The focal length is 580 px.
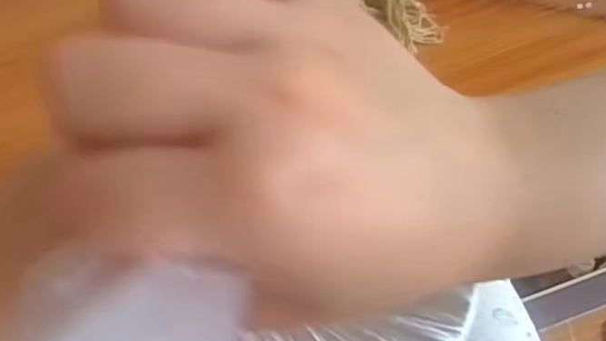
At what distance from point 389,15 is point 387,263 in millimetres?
467

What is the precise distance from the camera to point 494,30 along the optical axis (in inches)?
23.29

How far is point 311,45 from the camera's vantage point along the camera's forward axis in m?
0.14

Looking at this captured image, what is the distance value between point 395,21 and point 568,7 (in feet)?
0.58

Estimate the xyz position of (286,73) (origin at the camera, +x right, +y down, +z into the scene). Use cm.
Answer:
(-0.3, -2.1, 13.2)

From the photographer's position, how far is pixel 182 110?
0.13 metres

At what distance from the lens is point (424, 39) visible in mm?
580

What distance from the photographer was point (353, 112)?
14.0 cm

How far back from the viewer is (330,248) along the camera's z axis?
134 mm

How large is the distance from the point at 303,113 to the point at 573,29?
530 millimetres

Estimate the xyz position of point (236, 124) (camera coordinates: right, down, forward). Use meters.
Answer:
(-0.014, -0.009, 0.125)

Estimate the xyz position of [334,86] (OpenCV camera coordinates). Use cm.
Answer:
(0.8, -1.9, 14.0)

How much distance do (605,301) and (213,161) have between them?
77.1 cm

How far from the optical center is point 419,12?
58.5cm

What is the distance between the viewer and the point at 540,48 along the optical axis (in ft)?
1.88

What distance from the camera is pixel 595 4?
0.59 m
